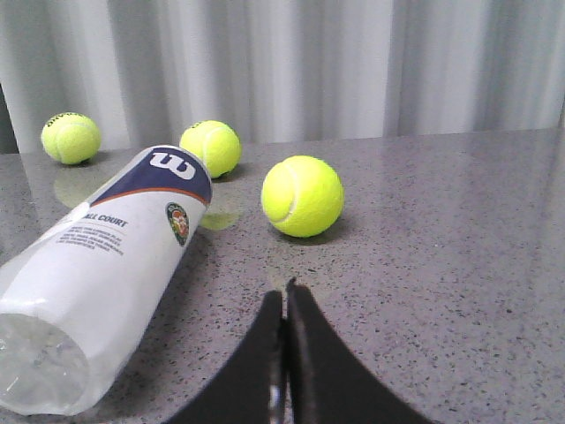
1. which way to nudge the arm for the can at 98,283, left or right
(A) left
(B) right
(A) left
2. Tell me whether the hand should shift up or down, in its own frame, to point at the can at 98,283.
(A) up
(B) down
(B) down
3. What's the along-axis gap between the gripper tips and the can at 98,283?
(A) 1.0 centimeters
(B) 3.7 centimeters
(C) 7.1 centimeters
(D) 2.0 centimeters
(C) 7.1 centimeters
